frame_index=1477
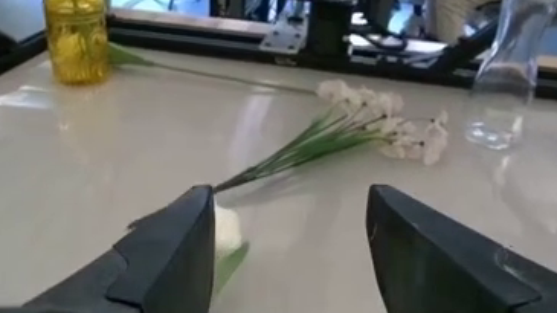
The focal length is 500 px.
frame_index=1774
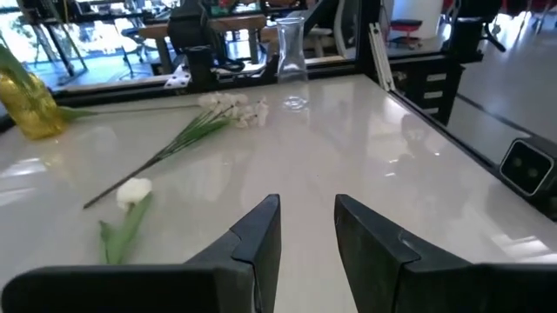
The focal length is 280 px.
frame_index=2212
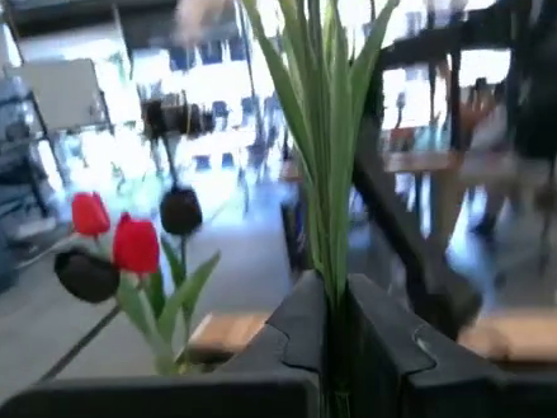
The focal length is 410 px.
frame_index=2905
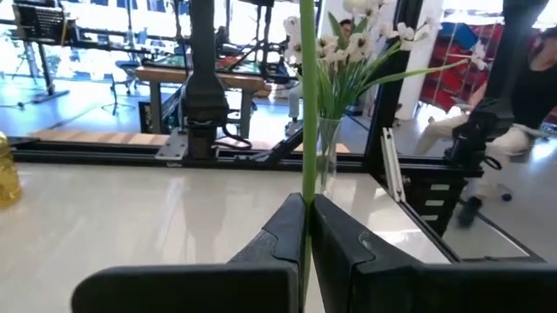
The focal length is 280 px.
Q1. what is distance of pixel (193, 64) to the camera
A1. 494 mm.

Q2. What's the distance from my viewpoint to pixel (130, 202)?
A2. 422 mm.

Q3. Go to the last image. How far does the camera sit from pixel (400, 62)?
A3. 508 mm.

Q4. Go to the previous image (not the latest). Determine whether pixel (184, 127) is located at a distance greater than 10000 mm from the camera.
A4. No.

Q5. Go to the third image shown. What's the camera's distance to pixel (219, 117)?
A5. 4160 mm.

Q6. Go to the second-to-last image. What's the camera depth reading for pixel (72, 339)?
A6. 2315 mm.

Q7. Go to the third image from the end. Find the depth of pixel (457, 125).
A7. 2142 mm.

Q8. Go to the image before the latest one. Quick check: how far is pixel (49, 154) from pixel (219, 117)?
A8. 1642 mm.

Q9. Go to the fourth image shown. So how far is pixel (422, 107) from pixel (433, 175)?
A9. 4057 mm.

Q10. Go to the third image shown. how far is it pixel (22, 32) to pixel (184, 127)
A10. 1758 mm.

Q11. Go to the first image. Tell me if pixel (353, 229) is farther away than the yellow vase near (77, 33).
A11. No.

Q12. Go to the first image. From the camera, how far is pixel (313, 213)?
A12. 370 mm.

